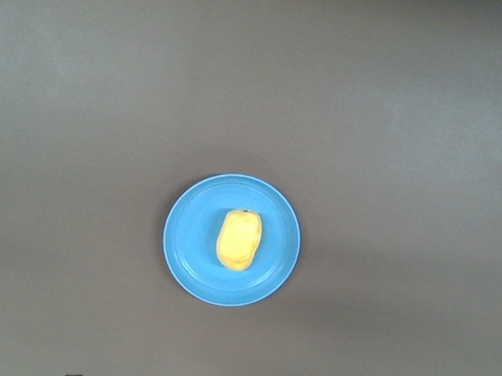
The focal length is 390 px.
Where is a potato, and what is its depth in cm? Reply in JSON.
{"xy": [238, 240], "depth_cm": 54.4}
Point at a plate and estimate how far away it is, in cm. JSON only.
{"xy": [192, 247], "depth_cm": 58.3}
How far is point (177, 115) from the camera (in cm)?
54.3
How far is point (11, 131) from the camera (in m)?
0.540
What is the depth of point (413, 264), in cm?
61.3
